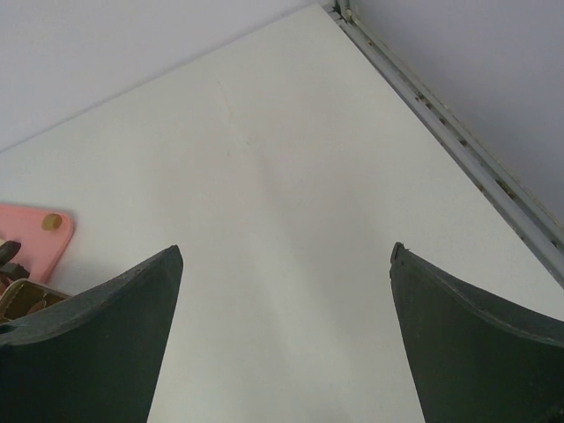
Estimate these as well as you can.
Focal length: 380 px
> the metal table rail at <486, 176> less than 900 mm from the end effector fingertips
yes
